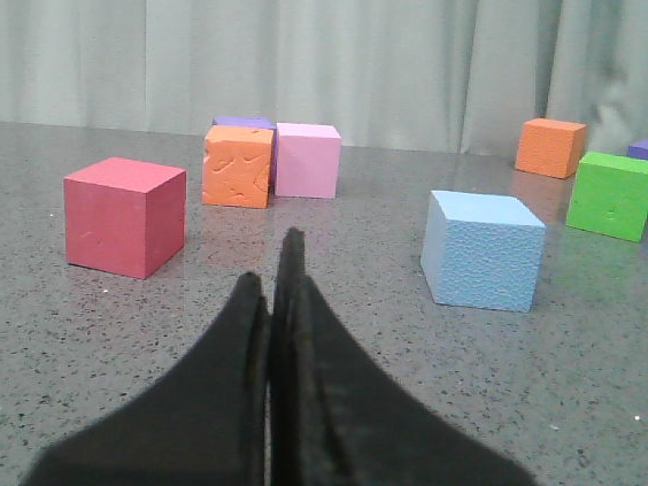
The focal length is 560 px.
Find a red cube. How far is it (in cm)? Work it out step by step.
Position in the image: (125, 205)
Edges: (66, 218), (184, 218)
Apparent size = 184 - 66 = 118 px
Actual size ≈ 8.0 cm
Depth = focal length · actual size / apparent size = 560 · 8.0 / 118 = 38.0 cm
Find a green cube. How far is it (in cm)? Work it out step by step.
Position in the image: (608, 205)
Edges: (603, 233), (620, 157)
Apparent size = √((620 - 603)² + (233 - 157)²) = 78 px
Actual size ≈ 7.2 cm
Depth = focal length · actual size / apparent size = 560 · 7.2 / 78 = 51.7 cm
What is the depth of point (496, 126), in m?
0.77
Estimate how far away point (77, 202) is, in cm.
36.8
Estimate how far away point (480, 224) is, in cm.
34.6
